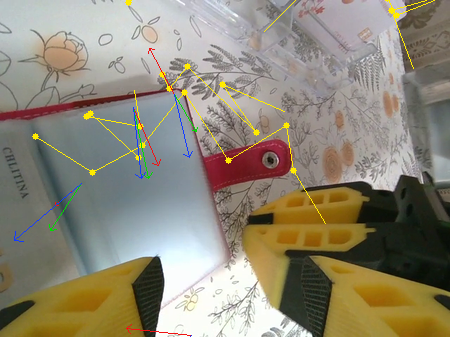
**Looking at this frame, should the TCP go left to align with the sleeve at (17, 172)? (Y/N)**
Y

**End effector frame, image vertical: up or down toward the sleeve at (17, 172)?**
up

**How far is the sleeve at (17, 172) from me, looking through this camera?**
3.7 inches

